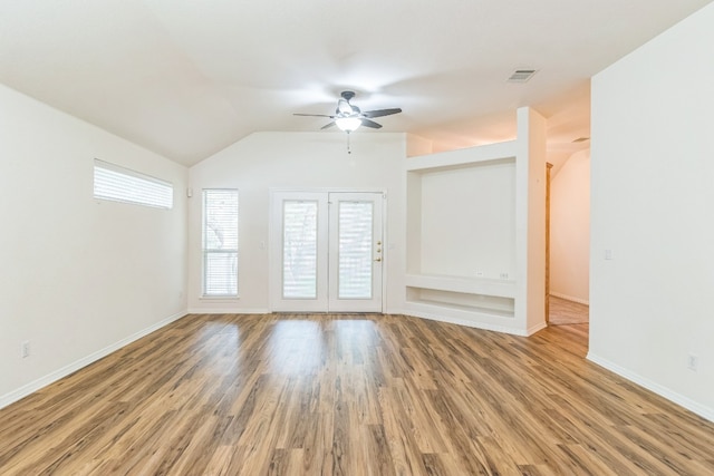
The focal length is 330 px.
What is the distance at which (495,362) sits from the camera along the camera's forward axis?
346 centimetres

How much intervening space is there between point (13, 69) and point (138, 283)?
259 centimetres

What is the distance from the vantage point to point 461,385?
2922mm

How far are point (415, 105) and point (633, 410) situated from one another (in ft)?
12.6

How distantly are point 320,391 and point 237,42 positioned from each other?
10.3 ft

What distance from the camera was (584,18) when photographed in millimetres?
2619

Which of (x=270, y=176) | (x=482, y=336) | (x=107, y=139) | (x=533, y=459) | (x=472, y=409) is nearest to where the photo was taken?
(x=533, y=459)

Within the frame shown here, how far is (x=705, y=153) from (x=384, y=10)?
2.68 meters

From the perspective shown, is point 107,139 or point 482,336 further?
point 482,336

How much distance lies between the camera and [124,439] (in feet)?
7.00

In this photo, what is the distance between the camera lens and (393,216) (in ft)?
18.4

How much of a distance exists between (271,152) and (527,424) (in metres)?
5.03

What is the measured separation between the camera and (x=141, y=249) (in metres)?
4.27

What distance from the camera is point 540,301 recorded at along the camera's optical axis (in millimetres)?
4719

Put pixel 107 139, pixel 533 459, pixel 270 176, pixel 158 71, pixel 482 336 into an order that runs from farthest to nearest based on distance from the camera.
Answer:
1. pixel 270 176
2. pixel 482 336
3. pixel 107 139
4. pixel 158 71
5. pixel 533 459

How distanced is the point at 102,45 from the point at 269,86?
158 centimetres

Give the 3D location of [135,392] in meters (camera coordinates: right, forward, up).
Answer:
(-1.87, 2.77, -1.31)

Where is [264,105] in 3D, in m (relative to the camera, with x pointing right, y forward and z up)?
(-1.21, 4.33, 1.75)

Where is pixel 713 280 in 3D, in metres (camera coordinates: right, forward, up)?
(2.64, 2.44, -0.31)

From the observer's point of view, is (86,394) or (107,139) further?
(107,139)

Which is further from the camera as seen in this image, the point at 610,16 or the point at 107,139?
the point at 107,139

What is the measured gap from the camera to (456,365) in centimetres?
340

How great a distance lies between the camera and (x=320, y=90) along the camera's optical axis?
3885 mm
